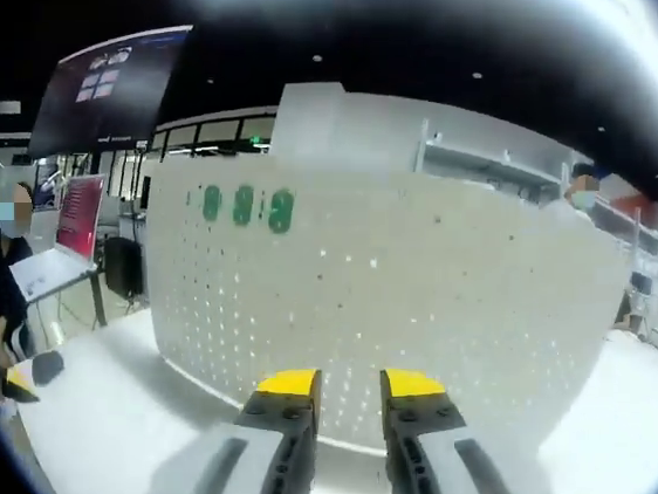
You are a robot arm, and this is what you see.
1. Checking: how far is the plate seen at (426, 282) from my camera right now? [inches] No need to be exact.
9in
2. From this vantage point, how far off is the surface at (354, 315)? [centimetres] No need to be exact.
24cm
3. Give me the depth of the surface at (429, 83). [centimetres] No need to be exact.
209cm
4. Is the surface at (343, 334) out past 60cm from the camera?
No
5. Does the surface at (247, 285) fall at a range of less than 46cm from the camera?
Yes
